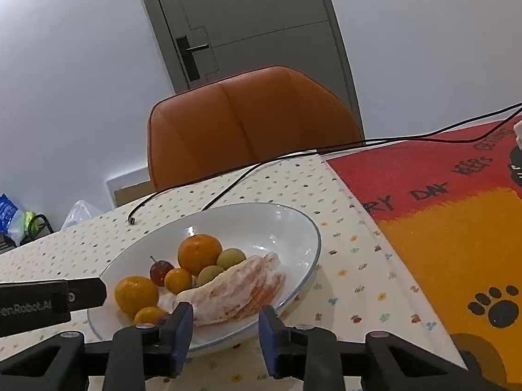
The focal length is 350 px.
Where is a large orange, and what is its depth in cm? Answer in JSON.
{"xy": [199, 251], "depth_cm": 31.6}
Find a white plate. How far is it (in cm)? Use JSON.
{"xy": [259, 228], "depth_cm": 34.3}
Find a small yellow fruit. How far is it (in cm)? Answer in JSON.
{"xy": [135, 293], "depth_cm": 28.7}
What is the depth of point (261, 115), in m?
0.752
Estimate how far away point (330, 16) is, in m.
1.453
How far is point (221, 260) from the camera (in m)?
0.305
